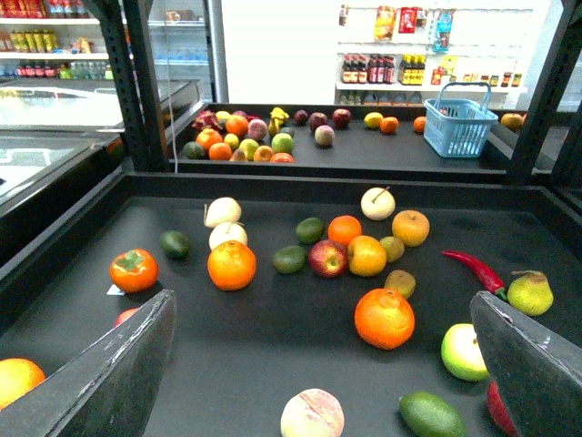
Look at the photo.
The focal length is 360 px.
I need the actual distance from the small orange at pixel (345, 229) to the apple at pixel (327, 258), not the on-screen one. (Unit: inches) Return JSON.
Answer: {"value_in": 4.1}
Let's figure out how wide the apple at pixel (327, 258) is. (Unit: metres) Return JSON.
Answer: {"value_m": 0.078}
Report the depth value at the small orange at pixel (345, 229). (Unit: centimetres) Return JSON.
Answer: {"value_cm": 81.7}
